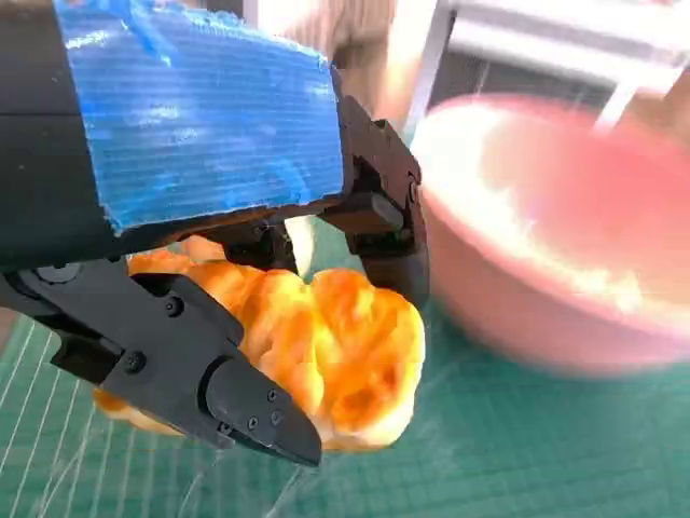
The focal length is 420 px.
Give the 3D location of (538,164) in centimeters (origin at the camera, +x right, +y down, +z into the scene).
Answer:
(13.9, -6.9, 30.0)

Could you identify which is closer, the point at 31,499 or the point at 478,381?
the point at 31,499

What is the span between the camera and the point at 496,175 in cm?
29.7

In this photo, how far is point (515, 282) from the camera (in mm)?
175

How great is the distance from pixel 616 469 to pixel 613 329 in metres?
0.090

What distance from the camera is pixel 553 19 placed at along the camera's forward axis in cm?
91.3

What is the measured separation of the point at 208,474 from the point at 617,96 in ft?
4.705

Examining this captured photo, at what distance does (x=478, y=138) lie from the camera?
0.282m

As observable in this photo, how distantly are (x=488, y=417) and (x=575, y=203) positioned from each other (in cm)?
17.1

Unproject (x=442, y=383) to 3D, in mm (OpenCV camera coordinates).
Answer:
(53, 66, 228)

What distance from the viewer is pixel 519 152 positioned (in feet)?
0.974

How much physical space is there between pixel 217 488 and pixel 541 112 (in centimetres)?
29.6

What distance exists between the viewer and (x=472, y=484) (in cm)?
19.2

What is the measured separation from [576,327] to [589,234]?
0.148 metres

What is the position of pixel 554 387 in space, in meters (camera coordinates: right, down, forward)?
(0.119, 0.071, 0.236)

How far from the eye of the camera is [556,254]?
29.9cm

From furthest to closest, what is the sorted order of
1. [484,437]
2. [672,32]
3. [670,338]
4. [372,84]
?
[372,84] → [672,32] → [484,437] → [670,338]

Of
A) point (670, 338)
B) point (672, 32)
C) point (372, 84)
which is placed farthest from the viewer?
point (372, 84)

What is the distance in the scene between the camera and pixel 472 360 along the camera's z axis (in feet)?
0.792

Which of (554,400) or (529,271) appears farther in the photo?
(554,400)

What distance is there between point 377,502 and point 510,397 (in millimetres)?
94

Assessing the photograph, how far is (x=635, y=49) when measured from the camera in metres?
0.920

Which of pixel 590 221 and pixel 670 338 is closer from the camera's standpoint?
pixel 670 338
